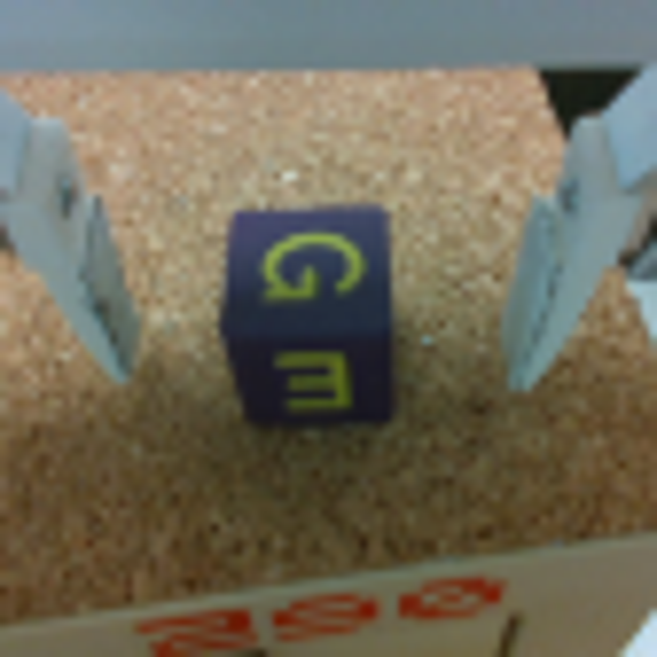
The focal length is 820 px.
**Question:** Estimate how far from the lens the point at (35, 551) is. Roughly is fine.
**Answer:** Around 17 centimeters

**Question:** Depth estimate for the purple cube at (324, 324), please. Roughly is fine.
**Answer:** Around 16 centimeters

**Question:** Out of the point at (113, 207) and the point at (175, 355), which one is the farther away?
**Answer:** The point at (113, 207)

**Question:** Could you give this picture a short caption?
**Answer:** Lettered cube between open gripper jaws

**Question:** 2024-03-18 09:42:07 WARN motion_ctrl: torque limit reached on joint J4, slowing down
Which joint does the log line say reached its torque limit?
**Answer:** The log line says joint J4 reached its torque limit.

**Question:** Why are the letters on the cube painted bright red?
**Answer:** The letters on the cube are actually yellow, not red.

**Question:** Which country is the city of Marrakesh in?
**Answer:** Marrakesh is in Morocco.

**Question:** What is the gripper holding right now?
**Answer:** Nothing, its jaws are open

